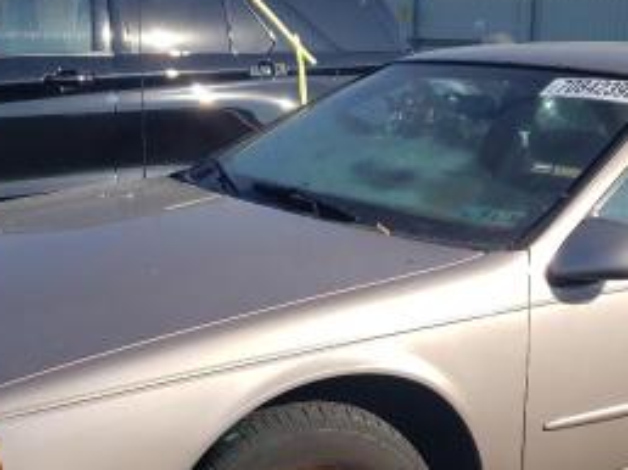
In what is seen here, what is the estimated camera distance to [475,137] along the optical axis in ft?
11.9

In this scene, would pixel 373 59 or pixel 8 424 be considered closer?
pixel 8 424

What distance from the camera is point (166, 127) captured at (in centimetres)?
613

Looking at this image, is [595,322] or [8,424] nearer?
[8,424]

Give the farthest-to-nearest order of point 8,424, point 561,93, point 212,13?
point 212,13 > point 561,93 > point 8,424

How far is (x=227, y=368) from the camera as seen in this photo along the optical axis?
264cm

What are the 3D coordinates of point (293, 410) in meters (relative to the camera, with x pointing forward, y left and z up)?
(2.76, 0.05, -0.39)

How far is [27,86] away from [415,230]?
3097 millimetres

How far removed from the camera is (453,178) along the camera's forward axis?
3484 mm

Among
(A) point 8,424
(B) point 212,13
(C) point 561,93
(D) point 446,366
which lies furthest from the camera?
(B) point 212,13

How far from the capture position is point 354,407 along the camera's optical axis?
2881 millimetres

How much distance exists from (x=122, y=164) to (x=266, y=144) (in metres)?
2.07

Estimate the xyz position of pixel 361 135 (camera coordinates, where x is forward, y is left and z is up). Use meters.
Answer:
(3.90, -0.15, 0.31)

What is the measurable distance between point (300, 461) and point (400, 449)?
0.28 metres

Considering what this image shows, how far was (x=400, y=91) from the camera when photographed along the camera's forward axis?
4063 mm

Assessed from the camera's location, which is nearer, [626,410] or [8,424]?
[8,424]

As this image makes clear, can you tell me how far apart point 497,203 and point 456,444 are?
2.24ft

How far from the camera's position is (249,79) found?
6.39 m

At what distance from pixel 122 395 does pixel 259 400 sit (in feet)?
1.02

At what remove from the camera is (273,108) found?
6.41 m

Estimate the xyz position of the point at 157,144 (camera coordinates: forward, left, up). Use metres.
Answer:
(6.13, 0.75, 0.43)

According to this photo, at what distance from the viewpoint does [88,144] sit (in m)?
5.95

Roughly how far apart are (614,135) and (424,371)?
969 millimetres
